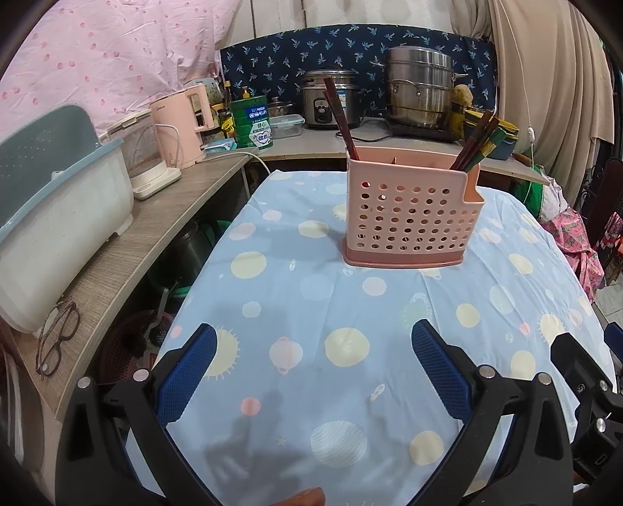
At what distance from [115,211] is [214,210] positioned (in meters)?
0.459

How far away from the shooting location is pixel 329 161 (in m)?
0.675

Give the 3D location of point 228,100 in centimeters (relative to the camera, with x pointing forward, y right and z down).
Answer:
(94.5, -40.5, -74.0)

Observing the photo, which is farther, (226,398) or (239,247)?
(239,247)

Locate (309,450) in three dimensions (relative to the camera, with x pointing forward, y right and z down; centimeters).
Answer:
(15.4, -0.2, 17.1)

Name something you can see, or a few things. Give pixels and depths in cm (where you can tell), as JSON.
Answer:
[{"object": "pink kettle", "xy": [187, 120], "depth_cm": 55.3}, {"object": "blue dotted cloth", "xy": [311, 311], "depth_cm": 27.0}, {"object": "white dish-drainer tub", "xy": [59, 229]}, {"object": "wood-grain counter", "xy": [129, 249], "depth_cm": 32.2}]

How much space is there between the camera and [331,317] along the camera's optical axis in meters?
0.262

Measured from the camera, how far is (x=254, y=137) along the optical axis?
0.692 meters

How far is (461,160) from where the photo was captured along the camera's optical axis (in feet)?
0.696

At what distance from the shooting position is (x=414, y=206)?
252 mm

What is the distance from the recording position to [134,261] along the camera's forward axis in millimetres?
293

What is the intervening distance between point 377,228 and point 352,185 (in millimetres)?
64

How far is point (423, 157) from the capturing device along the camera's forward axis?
0.888 feet

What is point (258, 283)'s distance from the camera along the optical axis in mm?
305

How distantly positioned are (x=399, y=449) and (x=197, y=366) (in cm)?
18.5

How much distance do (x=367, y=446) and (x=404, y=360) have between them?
3.79 inches

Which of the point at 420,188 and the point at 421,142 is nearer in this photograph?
the point at 420,188

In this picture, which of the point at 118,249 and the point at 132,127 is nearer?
the point at 118,249
